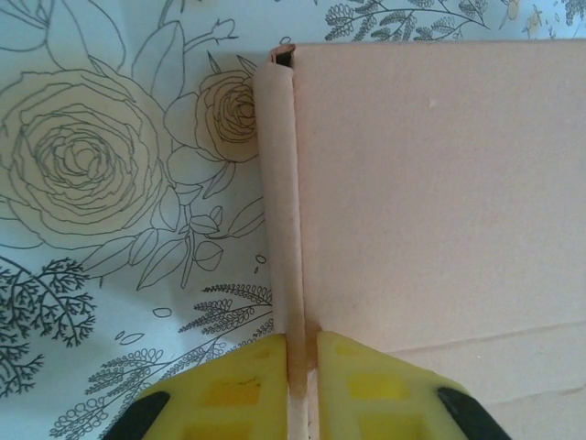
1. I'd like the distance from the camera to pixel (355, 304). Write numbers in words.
Nine centimetres.
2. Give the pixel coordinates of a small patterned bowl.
Not in view.
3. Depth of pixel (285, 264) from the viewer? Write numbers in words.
Eight centimetres.
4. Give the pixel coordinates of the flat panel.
(439, 183)
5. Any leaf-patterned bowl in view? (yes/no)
No.
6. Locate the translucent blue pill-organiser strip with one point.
No translucent blue pill-organiser strip in view.
